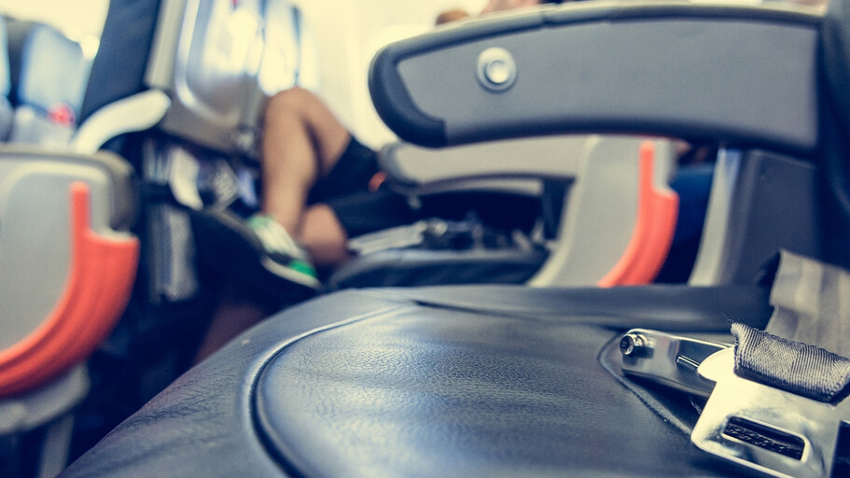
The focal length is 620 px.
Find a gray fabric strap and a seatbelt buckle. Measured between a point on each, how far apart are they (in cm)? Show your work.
Gray fabric strap: pixel (799, 367), depth ≈ 23.4 cm
Seatbelt buckle: pixel (773, 426), depth ≈ 22.3 cm
Gap across the image ≈ 2.4 cm
Depth gap = 23.4 − 22.3 = 1.1 cm
Distance = √(gap across the image² + depth gap²) = √(2.4² + 1.1²) = 2.6 cm
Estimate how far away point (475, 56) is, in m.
0.34
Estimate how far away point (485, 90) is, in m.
0.35
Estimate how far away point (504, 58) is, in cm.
34.5
